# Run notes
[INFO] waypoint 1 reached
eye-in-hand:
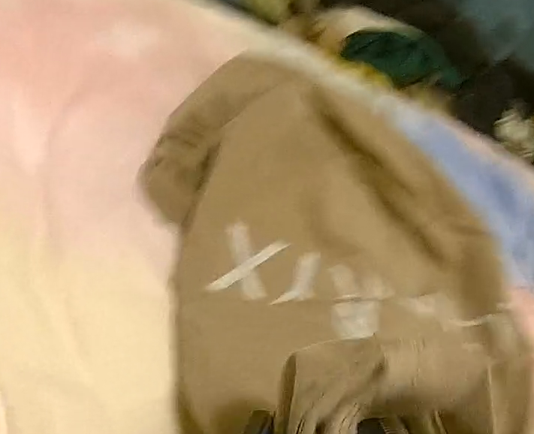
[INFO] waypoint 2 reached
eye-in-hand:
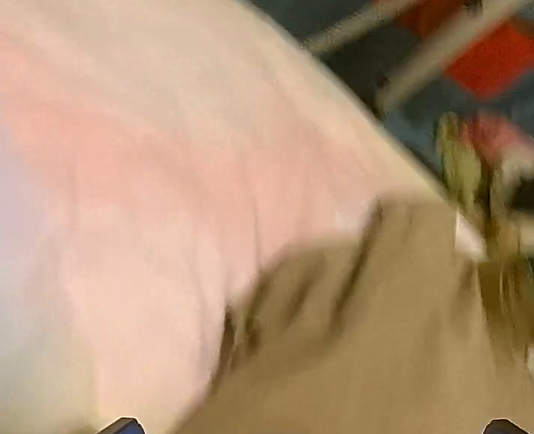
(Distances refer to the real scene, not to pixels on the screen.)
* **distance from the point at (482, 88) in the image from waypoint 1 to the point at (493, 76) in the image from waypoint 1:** 5.9 cm
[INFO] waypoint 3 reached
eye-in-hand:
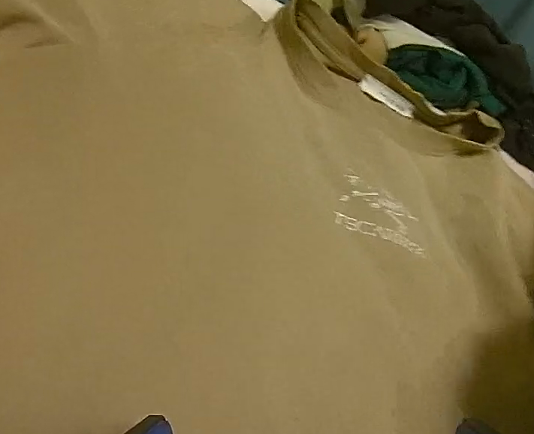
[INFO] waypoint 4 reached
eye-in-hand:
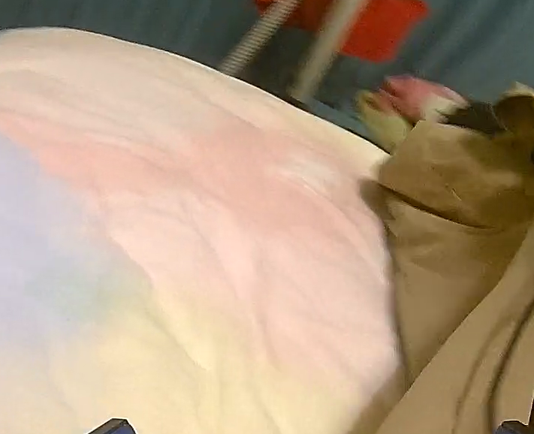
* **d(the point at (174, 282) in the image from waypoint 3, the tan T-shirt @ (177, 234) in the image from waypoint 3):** 3.0 cm
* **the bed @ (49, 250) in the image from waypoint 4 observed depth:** 32.9 cm
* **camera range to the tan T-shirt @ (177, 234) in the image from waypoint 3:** 27.0 cm
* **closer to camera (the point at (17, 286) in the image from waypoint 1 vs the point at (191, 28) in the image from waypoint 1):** the point at (17, 286) in the image from waypoint 1
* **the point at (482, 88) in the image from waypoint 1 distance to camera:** 126.8 cm
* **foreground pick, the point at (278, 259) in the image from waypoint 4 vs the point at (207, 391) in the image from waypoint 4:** the point at (207, 391) in the image from waypoint 4
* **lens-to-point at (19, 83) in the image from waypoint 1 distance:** 27.6 cm
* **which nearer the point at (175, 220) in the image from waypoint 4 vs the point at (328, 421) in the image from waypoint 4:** the point at (328, 421) in the image from waypoint 4
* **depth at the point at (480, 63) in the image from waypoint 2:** 105.6 cm
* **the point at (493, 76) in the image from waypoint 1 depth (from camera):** 128.7 cm
